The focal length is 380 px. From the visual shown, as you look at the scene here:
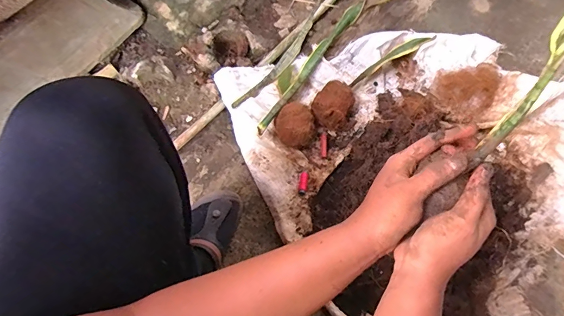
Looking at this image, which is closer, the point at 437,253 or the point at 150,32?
the point at 437,253

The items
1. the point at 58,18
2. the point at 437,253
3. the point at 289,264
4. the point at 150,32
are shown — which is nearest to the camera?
the point at 437,253

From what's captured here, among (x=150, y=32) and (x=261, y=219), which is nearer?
(x=261, y=219)

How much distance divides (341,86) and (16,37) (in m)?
0.636

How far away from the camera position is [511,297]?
673mm

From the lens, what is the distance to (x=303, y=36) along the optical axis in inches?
36.26

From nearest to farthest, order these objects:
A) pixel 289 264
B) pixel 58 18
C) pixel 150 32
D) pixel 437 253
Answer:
pixel 437 253, pixel 289 264, pixel 58 18, pixel 150 32

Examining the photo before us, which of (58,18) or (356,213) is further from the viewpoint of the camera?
(58,18)

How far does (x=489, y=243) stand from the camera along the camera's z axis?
2.316ft

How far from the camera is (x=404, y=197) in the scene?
0.349 meters

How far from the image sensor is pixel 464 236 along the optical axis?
0.331 meters

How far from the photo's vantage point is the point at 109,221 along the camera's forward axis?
1.356 feet

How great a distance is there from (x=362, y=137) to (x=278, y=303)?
20.15 inches

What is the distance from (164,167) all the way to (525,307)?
0.675m

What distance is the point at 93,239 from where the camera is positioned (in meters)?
0.409

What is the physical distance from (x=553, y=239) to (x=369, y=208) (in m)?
0.582

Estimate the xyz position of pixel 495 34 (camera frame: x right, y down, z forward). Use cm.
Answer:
(55.9, -32.4, 92.3)

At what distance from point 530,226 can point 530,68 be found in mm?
407

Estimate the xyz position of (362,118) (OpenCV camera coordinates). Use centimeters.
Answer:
(18.5, -8.9, 83.8)

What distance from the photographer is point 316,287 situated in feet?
1.239

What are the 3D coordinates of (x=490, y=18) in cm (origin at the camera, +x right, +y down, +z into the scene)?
(55.7, -37.1, 93.8)

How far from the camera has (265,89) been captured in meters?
0.866

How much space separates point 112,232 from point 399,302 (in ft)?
0.979
